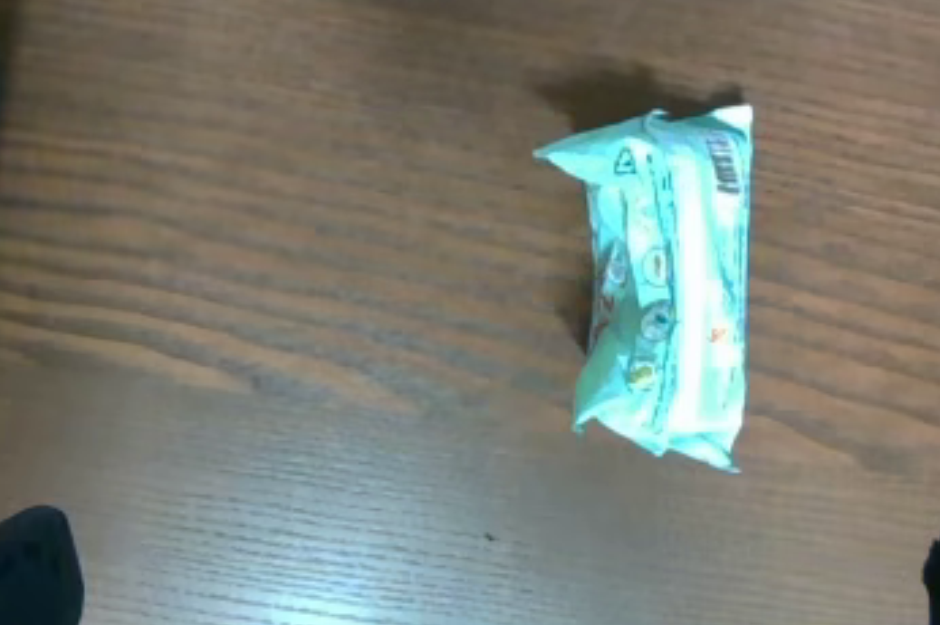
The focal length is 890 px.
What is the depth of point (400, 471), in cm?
31.4
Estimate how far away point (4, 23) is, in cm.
31.5
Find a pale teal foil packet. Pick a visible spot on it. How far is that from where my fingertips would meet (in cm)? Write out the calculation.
Where the fingertips would meet: at (486, 562), depth ≈ 9.5 cm
Pale teal foil packet: at (661, 167), depth ≈ 28.3 cm
Forward = object depth - fingertip depth = 28.3 - 9.5 = 18.8 cm
Right of the fingertips ≈ 5.4 cm
Down from the fingertips ≈ -6.0 cm
Total distance = √(forward² + right² + down²) = √(18.8² + 5.4² + (-6.0)²) = 20.5 cm
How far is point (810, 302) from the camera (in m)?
0.325
